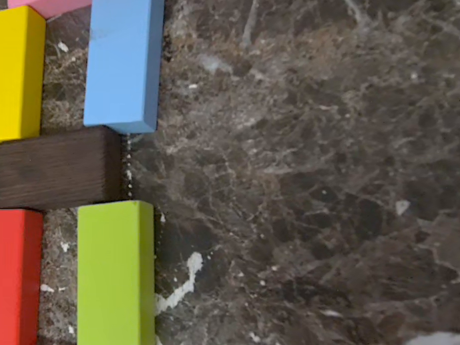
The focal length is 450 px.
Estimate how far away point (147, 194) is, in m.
0.20
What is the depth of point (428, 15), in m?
0.16
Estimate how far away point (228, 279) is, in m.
0.18
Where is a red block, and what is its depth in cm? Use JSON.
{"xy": [2, 283], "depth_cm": 20.5}
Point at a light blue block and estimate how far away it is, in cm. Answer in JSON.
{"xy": [127, 23], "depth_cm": 18.8}
